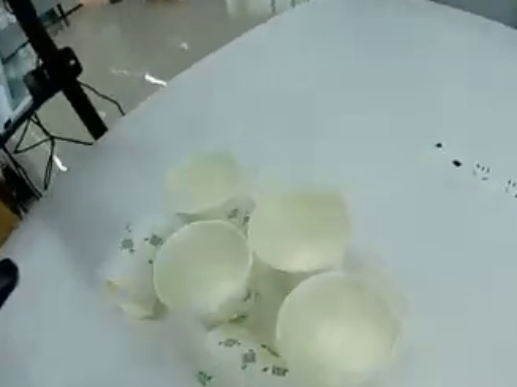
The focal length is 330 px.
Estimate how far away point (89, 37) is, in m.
3.401
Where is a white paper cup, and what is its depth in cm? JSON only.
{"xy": [203, 264], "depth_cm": 22.8}
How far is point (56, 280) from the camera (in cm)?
34.2
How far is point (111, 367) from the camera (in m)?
0.276
